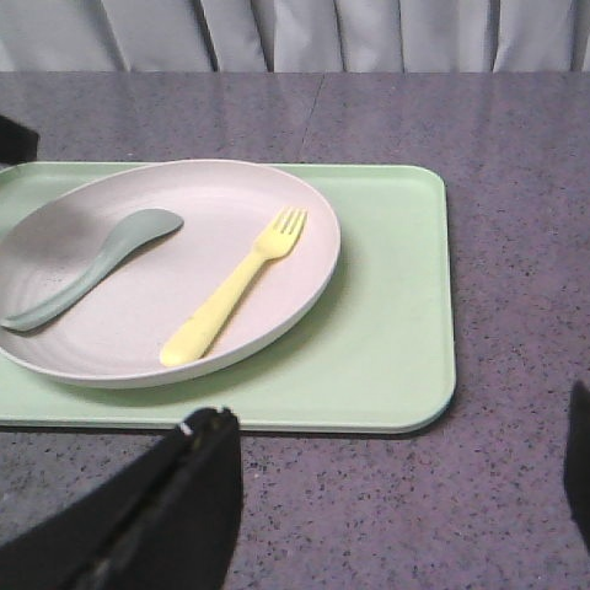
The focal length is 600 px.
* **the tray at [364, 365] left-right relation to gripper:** Left.
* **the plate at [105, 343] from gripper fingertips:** 310 mm.
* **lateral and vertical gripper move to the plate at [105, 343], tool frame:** Left: 177 mm, down: 95 mm.
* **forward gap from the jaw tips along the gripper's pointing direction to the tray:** 218 mm.
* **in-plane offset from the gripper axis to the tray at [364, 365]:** Left: 18 mm, down: 101 mm.
